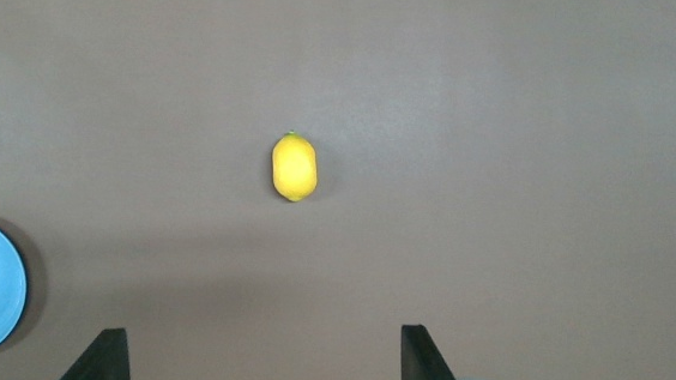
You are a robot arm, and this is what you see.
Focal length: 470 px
Q1. Say whether the lemon near (295, 168) is less than 0.3 m from the pincer tips.
A1. Nope

